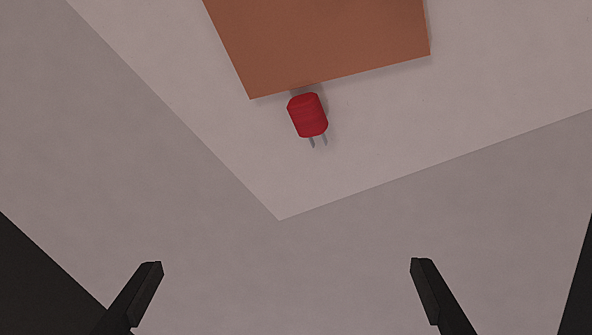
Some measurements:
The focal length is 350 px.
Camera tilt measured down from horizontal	48°
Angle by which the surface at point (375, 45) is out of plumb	90°
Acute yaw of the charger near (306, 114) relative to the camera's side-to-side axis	68°
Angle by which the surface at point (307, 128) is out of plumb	90°
